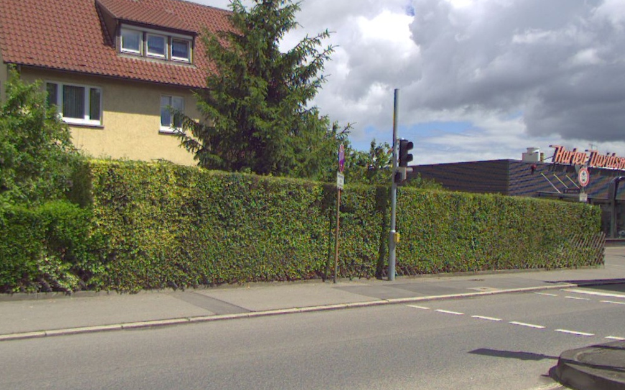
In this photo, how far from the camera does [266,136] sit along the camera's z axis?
1496 cm

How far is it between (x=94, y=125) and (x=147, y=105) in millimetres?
2305

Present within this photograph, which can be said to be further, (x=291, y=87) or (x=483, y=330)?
(x=291, y=87)

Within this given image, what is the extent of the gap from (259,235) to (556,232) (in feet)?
35.2

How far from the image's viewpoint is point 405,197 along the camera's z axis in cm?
1486

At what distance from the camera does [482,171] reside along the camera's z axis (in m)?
32.6

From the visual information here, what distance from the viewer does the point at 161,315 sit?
8.62 meters

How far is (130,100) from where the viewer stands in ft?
77.9

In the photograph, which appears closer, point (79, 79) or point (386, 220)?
point (386, 220)

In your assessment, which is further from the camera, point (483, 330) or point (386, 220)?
point (386, 220)

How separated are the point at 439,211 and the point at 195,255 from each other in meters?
6.97

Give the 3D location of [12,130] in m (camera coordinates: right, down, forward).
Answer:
(-5.25, -1.09, 10.39)

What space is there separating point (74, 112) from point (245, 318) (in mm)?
16875

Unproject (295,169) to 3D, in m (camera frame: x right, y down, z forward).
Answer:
(-0.46, -0.62, 15.56)

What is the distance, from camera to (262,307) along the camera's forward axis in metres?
9.61

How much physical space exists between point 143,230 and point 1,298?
8.30ft

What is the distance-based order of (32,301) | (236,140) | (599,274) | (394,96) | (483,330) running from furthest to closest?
(599,274)
(236,140)
(394,96)
(32,301)
(483,330)

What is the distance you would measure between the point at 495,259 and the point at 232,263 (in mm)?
8528

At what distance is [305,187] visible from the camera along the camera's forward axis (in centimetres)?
1291

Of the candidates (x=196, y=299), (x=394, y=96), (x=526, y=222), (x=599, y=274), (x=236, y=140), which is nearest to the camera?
(x=196, y=299)

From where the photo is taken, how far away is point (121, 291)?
1021 centimetres

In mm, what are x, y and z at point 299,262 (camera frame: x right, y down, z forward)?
(-288, 1358, 12781)

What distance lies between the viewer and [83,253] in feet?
32.8
